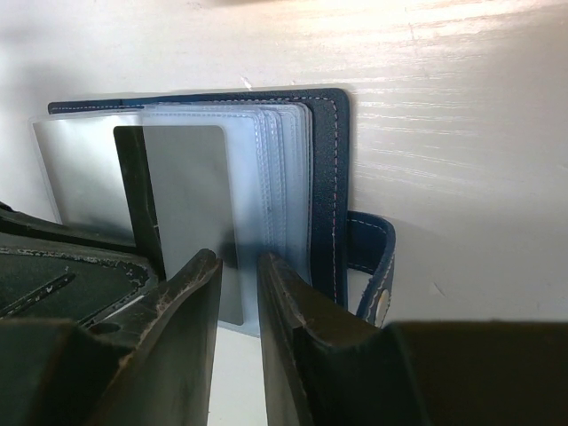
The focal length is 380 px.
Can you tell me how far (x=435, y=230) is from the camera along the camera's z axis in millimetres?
124

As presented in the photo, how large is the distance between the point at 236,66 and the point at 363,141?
0.176 ft

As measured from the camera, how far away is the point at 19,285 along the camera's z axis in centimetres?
15.1

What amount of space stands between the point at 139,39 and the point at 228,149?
68 millimetres

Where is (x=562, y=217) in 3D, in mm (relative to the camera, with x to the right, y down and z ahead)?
(73, 1, 108)

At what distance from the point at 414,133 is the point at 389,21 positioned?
33 millimetres

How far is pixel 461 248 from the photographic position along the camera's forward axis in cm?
12.2

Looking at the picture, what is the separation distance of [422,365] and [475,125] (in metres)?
0.095

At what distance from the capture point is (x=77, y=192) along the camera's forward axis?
187 mm

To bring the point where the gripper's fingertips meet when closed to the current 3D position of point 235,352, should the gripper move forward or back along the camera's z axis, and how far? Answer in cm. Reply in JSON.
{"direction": "forward", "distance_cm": 4.1}

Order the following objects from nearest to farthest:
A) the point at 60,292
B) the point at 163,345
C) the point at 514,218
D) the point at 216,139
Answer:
the point at 163,345
the point at 514,218
the point at 216,139
the point at 60,292

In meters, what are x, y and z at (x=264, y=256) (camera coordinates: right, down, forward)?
(-0.007, 0.015, 0.130)

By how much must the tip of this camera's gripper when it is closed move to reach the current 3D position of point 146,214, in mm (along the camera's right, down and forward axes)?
(-43, -17, 17)

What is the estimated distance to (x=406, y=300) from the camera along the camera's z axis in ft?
0.447

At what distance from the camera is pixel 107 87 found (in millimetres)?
172

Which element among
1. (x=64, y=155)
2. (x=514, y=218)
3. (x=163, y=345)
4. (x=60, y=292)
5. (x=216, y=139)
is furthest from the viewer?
(x=64, y=155)

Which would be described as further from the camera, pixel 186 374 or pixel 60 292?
pixel 60 292

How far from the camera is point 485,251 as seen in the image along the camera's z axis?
11.9 centimetres

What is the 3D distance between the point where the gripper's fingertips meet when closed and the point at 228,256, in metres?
0.006

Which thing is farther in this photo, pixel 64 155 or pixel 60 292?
pixel 64 155

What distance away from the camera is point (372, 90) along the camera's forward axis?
0.119 meters

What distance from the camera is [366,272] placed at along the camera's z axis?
13.7cm

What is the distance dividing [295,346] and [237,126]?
0.083 m

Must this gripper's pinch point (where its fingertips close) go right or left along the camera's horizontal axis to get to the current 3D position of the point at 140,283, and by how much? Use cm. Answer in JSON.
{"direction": "left", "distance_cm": 4.7}

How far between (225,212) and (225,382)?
0.107 meters

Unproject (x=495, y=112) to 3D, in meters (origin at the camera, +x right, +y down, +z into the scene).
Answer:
(0.056, -0.027, 0.107)
